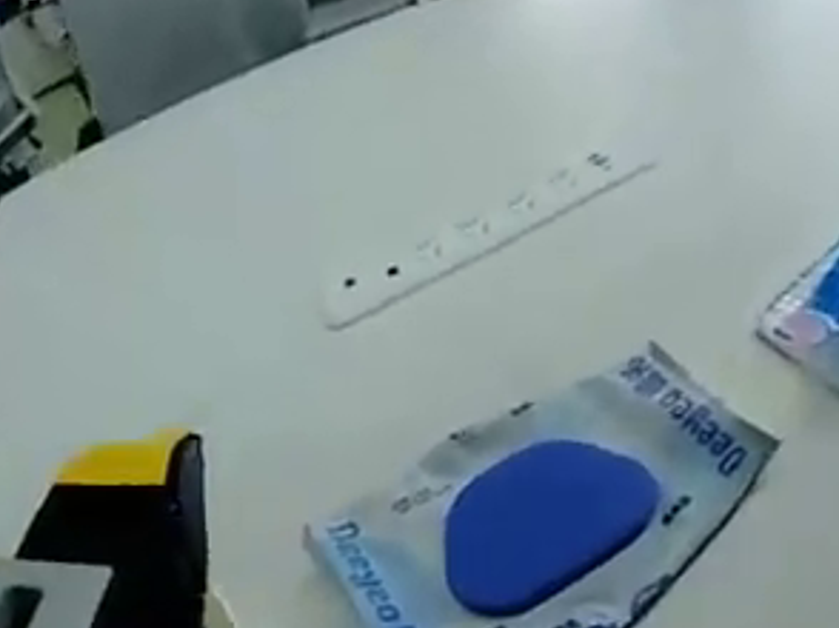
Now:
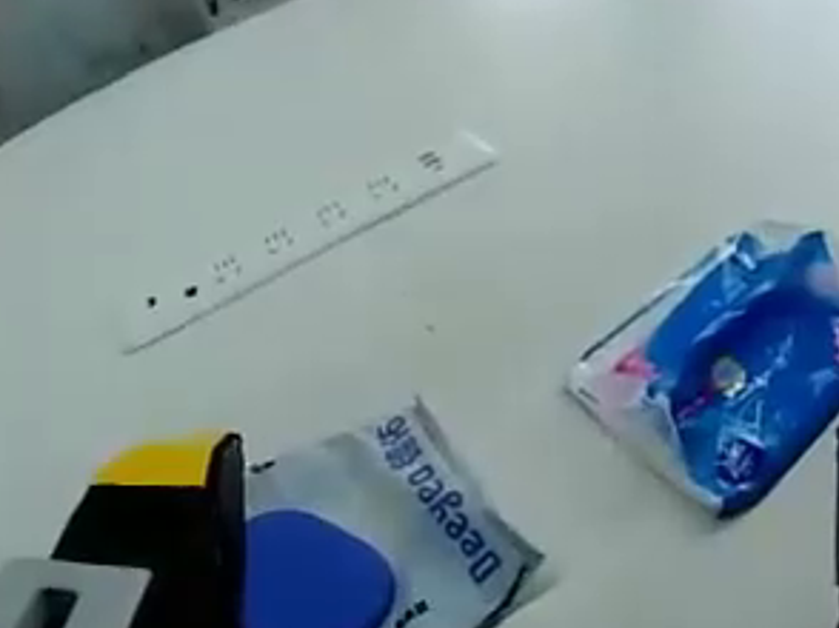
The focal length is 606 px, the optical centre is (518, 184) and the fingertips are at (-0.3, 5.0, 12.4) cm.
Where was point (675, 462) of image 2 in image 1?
out of view
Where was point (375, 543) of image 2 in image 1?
[637, 457]
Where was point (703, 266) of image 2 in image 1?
out of view
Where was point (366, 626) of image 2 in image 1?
[637, 525]
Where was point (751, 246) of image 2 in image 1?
out of view
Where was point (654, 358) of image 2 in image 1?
[821, 307]
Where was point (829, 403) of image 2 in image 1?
out of view
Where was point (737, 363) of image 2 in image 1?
out of view
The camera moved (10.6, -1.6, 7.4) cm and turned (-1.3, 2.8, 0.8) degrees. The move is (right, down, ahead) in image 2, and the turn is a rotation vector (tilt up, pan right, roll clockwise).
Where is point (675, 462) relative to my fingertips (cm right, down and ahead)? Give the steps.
In image 1: out of view, so can't triangulate
Depth by eye ≈ 22.1 cm
Right of the camera ≈ 6.3 cm
Down from the camera ≈ 11.2 cm
From the fingertips = (right, down, depth) - fingertips = (6.3, 11.2, 22.1) - (-0.3, 5.0, 12.4) = (6.6, 6.2, 9.7) cm
Would the fingertips close on that exact spot? no
